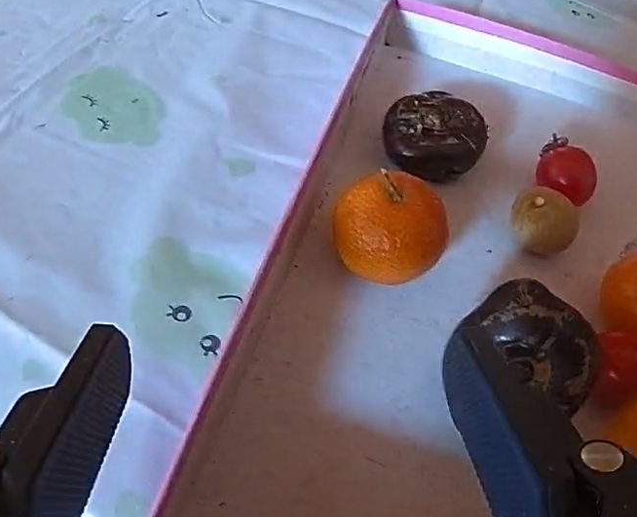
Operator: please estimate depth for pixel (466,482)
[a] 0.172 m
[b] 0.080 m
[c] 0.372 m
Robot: [a] 0.172 m
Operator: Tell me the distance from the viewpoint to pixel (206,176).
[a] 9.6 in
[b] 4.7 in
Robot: [a] 9.6 in
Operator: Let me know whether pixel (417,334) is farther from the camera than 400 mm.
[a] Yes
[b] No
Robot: [b] No
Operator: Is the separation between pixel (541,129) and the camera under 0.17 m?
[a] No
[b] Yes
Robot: [a] No
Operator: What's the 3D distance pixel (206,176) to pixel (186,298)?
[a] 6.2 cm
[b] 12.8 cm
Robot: [a] 6.2 cm
